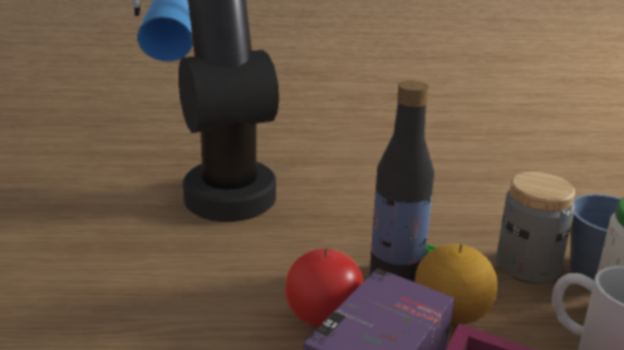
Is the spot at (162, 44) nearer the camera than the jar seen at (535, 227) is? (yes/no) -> no
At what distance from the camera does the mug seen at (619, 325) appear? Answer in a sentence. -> The mug seen at (619, 325) has a depth from the camera of 57.4 centimetres.
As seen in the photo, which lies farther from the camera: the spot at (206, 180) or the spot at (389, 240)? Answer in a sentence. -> From the camera's viewpoint, the farther of the spot at (206, 180) and the spot at (389, 240) is the spot at (206, 180).
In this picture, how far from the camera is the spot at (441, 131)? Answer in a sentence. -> Seen from the camera, the spot at (441, 131) lies at a depth of 112.9 centimetres.
